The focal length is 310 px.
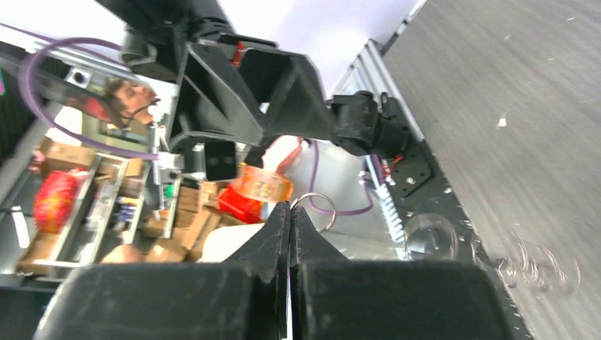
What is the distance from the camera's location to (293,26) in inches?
26.56

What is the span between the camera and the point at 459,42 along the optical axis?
1.555 ft

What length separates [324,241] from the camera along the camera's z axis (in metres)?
0.10

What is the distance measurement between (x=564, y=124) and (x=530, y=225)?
11.4 centimetres

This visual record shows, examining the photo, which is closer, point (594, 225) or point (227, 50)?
point (227, 50)

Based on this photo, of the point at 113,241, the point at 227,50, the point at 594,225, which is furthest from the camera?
the point at 113,241

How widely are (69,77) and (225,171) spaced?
1.905ft

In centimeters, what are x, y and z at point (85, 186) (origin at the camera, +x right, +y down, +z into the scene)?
(-243.1, 14.7, 349.2)

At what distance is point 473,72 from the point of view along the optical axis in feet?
1.44

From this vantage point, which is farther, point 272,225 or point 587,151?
point 587,151

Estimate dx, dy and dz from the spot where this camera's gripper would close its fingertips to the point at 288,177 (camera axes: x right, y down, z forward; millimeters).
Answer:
(-21, -7, 798)

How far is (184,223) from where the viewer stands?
3475mm

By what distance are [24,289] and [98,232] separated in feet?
2.51

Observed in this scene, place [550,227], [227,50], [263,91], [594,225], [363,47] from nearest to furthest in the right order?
[227,50] < [263,91] < [594,225] < [550,227] < [363,47]

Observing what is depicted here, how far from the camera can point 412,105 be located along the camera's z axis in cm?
53.9

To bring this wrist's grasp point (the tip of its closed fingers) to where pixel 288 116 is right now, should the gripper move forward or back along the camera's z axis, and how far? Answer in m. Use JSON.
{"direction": "forward", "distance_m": 0.087}

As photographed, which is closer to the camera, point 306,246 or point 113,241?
point 306,246

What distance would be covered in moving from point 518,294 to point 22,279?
4080 mm

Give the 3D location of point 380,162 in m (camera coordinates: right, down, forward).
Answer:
(0.157, -0.021, 0.576)

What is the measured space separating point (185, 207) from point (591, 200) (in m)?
3.59

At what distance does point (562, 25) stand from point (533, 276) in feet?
0.93

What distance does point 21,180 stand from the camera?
3514 mm

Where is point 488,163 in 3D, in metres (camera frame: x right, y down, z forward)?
(0.245, -0.014, 0.388)

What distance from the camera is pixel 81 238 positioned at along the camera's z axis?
3357 millimetres

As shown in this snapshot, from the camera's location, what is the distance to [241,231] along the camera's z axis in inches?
76.80

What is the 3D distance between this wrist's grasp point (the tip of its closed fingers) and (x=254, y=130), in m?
0.05

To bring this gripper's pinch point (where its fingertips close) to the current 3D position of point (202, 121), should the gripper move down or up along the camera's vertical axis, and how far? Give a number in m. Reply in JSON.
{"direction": "up", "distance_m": 0.056}
